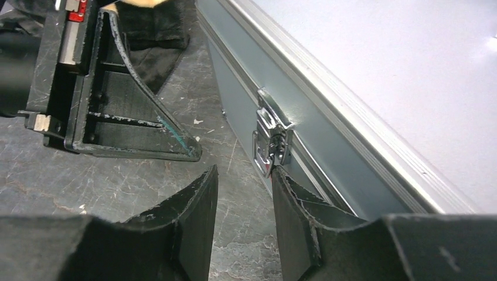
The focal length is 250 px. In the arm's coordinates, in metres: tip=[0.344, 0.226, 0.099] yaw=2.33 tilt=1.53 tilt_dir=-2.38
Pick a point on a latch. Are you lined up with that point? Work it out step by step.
Latch: at (271, 136)
Spot straight below the gripper: (252, 221)
Offset right in the image ≈ 0.016 m
Offset up in the image ≈ 0.000 m
Image right, in the arm's axes = (cos(yaw), sin(yaw)) = (cos(2.33), sin(2.33)) = (-0.688, 0.725)
Image up, in the arm's axes = (-sin(yaw), cos(yaw)) = (-0.725, -0.688)
Move = offset right × image right + offset up × image up = 0.016 × (-0.688, 0.725) + 0.000 × (-0.725, -0.688) = (-0.011, 0.012) m
New position = tip + move = (0.344, 0.226) + (-0.011, 0.012) = (0.333, 0.238) m
Distance to move = √((-0.011)² + 0.012²) = 0.016 m
Lined up (within 0.02 m)? 0.016 < 0.02, so yes
